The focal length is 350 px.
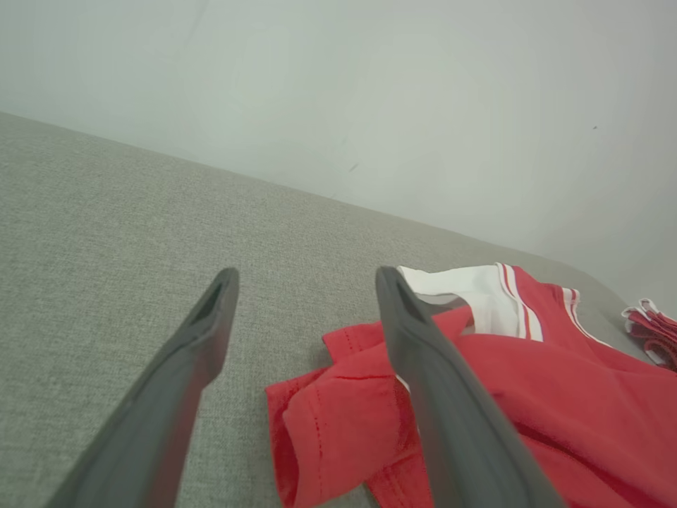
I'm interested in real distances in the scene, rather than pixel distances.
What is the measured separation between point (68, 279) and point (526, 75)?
634 mm

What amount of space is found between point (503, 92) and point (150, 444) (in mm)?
634

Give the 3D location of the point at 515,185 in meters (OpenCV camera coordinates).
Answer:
(0.319, -0.125, 0.650)

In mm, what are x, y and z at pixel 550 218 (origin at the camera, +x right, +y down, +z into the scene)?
(420, -70, 713)

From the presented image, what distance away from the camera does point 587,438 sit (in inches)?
7.75

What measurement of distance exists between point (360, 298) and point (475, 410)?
0.191 metres

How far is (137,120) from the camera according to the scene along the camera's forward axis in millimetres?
448

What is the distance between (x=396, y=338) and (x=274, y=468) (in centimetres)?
9.9

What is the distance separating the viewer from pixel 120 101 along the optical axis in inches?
16.96

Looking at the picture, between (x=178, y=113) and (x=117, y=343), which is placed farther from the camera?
(x=178, y=113)

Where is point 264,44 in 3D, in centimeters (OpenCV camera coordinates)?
(-9.5, -27.1, 43.7)

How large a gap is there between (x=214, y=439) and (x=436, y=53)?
540 mm

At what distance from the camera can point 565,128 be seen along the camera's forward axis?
1.988 ft

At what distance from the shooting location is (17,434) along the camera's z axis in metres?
0.108

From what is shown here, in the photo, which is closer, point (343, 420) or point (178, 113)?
point (343, 420)

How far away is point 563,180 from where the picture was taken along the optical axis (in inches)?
26.29

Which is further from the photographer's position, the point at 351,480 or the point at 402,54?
the point at 402,54

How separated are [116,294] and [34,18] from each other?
1.412 feet

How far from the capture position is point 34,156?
0.240 metres

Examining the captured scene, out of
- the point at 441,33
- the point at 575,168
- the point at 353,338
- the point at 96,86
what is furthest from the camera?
the point at 575,168

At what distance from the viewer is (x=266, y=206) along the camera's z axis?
317 mm

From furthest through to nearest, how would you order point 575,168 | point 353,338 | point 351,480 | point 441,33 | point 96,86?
point 575,168 → point 441,33 → point 96,86 → point 353,338 → point 351,480

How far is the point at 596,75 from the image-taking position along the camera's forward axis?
1.845 feet
